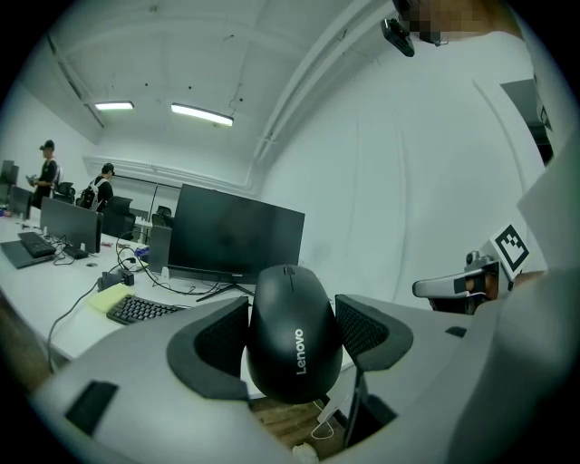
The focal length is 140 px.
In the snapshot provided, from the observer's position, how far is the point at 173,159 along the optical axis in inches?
94.47

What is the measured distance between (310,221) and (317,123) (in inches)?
51.86

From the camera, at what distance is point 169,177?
2457 millimetres

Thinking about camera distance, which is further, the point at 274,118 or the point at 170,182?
the point at 170,182

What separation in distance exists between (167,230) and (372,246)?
97.6 cm

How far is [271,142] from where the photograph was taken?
2.454m

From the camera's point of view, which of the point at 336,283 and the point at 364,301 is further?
the point at 336,283

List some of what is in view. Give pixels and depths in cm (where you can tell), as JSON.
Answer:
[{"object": "keyboard", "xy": [140, 308]}, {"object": "black Lenovo mouse", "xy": [293, 333], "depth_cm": 7.3}]

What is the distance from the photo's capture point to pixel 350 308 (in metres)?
0.078

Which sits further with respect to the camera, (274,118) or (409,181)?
(274,118)

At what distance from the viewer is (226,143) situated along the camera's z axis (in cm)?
285.8

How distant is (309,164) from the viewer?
141.1 centimetres

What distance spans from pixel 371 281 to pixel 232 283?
685 mm

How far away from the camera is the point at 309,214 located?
47.79 inches

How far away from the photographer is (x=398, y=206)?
1.722 ft

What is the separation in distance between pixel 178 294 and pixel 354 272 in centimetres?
82.9

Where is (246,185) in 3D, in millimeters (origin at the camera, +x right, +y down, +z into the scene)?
(-1152, -1141, 3195)

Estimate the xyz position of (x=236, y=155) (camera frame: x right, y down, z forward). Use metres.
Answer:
(-1.415, -1.907, 3.030)
